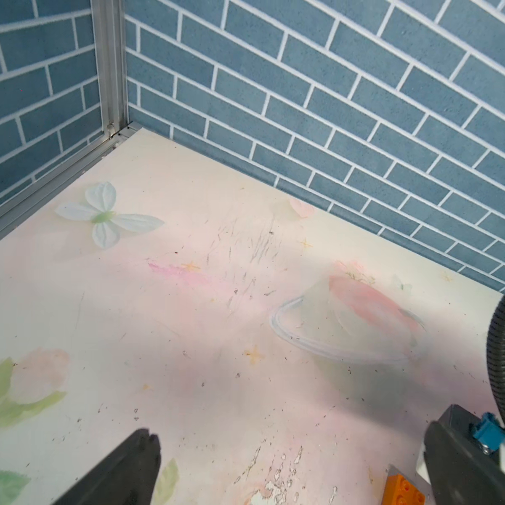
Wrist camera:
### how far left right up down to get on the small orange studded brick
Right 105 mm / down 217 mm

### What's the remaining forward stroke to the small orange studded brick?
About 95 mm

